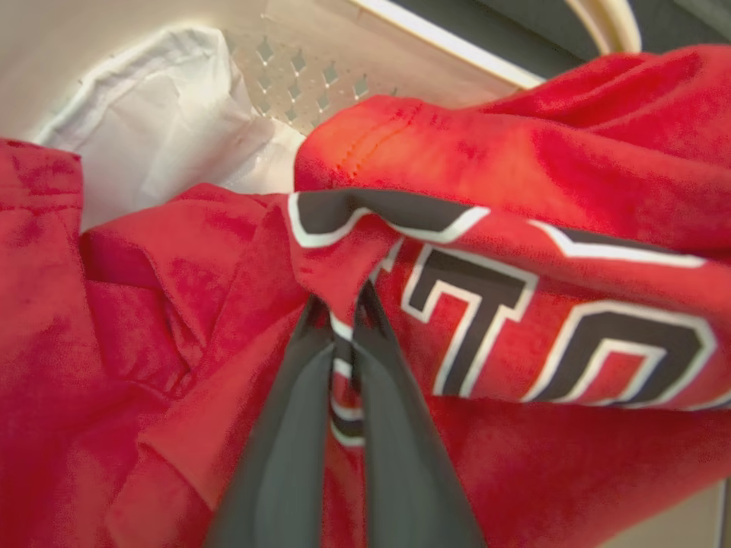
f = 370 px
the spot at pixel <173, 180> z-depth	0.158 m
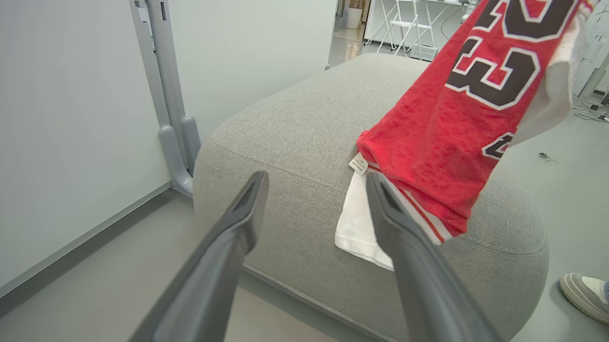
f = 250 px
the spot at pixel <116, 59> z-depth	0.477 m
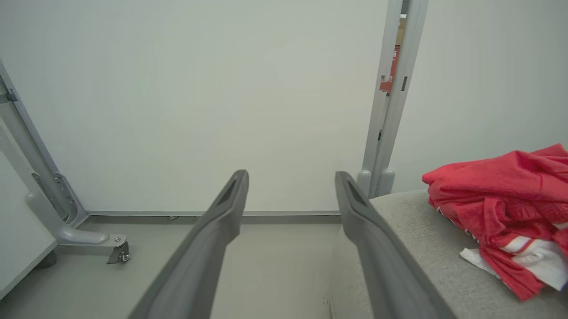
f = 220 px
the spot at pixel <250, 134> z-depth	0.608 m
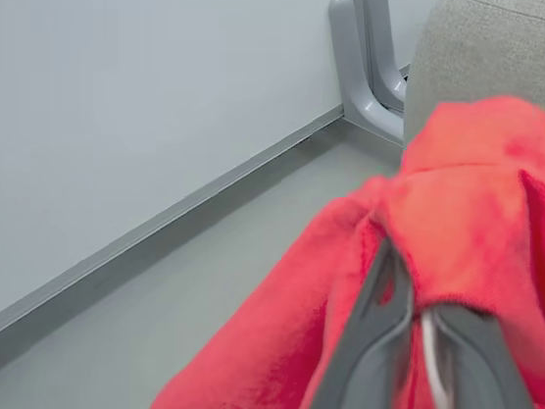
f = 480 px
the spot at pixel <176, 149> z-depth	0.626 m
